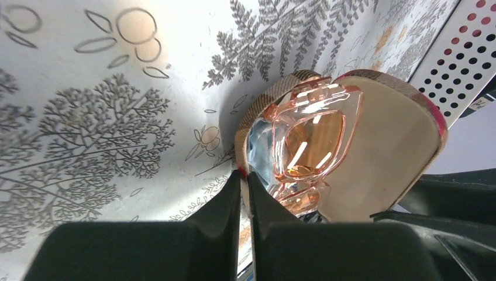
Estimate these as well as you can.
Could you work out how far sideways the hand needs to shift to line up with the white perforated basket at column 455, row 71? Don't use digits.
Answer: right by eleven inches
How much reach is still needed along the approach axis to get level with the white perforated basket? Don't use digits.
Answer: nine inches
